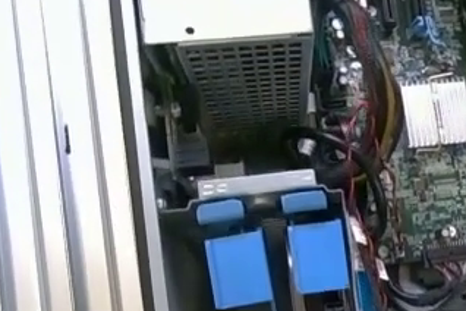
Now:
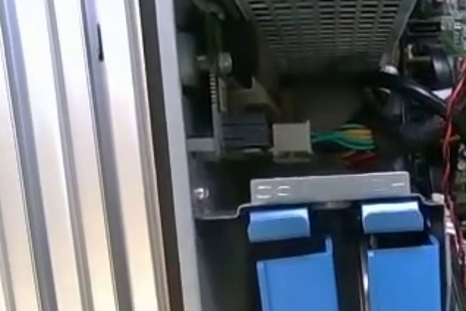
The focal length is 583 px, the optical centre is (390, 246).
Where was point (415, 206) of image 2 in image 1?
[321, 192]
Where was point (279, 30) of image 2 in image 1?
[215, 94]
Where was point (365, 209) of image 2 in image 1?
[283, 197]
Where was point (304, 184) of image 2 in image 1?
[237, 182]
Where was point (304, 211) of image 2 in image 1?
[239, 202]
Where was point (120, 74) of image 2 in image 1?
[86, 159]
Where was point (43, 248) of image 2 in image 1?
[14, 310]
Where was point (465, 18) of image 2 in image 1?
[365, 96]
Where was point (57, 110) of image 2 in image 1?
[31, 192]
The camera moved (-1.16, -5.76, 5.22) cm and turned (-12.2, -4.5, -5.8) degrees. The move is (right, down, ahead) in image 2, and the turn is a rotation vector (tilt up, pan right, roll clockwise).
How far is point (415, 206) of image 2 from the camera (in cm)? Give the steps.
Match in image 1: (321, 192)
Lens distortion: small
Corrected for the turn = (321, 192) rotated by (12.2, 4.5, 5.8) degrees = (378, 58)
Parallax in y = 58 − 206 = -148 px
Pixels from centre = 58 − 246 = -188 px
Depth = (focal length × move down − pixels from centre × move ahead) / parallax = (583 × (-5.76) − (-188) × 5.22) / (-148) = (-3358.08 − (-981.36)) / (-148) = -2376.72 / (-148) = 16.1 cm
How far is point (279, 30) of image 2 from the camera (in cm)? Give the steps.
Match in image 1: (215, 94)
Lens distortion: small
Corrected for the turn = (215, 94) rotated by (12.2, 4.5, 5.8) degrees = (275, -60)
Parallax in y = -60 − 30 = -90 px
Pixels from centre = -60 − 246 = -306 px
Depth = (focal length × move down − pixels from centre × move ahead) / parallax = (583 × (-5.76) − (-306) × 5.22) / (-90) = (-3358.08 − (-1597.32)) / (-90) = -1760.76 / (-90) = 19.6 cm
